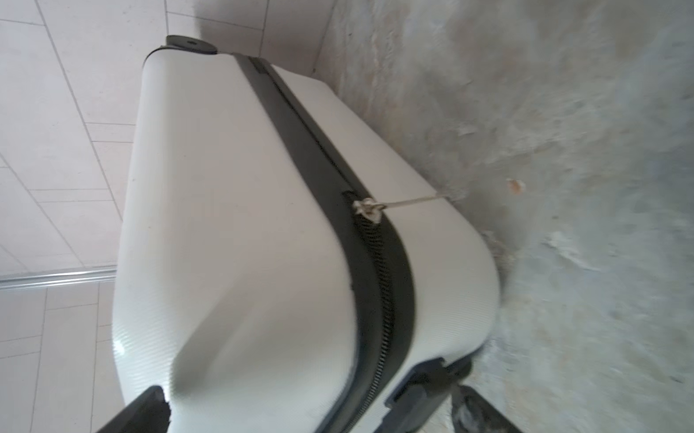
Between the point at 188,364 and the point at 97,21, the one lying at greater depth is the point at 97,21.
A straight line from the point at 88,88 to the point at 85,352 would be 66.0 centimeters long.
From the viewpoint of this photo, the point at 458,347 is 17.1 centimeters away.
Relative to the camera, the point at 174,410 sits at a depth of 9.0 centimeters.
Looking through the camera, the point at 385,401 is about 15.1 centimeters away.
